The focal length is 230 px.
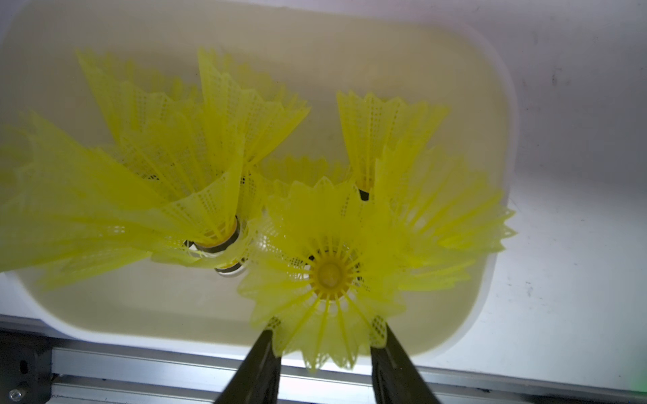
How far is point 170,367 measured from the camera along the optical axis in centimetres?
18.8

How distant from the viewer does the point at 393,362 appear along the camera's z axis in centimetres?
7.2

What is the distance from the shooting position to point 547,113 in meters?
0.171

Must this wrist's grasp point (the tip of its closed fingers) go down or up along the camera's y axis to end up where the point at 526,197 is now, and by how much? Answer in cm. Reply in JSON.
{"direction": "up", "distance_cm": 5.3}

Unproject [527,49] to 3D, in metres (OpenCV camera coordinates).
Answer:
(0.150, -0.103, 0.165)

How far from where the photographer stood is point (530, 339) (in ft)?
0.633

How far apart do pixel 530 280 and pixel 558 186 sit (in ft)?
0.243

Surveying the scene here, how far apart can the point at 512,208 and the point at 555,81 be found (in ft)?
0.302

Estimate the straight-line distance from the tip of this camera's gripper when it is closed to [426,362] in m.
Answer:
0.154

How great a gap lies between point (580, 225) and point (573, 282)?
0.149 ft

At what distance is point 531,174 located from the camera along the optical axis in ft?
0.576

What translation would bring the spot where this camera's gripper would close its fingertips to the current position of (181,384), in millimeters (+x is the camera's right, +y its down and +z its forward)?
(-119, 93, 94)

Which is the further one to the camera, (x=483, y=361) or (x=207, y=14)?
(x=483, y=361)

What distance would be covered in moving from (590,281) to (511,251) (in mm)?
75

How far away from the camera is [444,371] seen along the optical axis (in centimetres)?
19.4

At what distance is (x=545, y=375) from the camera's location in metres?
0.197

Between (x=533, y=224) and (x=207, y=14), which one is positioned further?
(x=533, y=224)

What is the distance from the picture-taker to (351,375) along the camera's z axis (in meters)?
0.192

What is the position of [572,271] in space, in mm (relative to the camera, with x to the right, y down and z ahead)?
(206, 54, 186)

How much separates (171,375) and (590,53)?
40.2 centimetres

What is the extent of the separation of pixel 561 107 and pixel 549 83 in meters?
0.020

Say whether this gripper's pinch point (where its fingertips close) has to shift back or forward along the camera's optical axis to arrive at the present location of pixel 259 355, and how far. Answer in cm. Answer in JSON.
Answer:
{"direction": "back", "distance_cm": 2.1}

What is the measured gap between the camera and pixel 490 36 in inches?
6.44

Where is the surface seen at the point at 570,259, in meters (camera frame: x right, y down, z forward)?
(0.203, 0.045, 0.185)
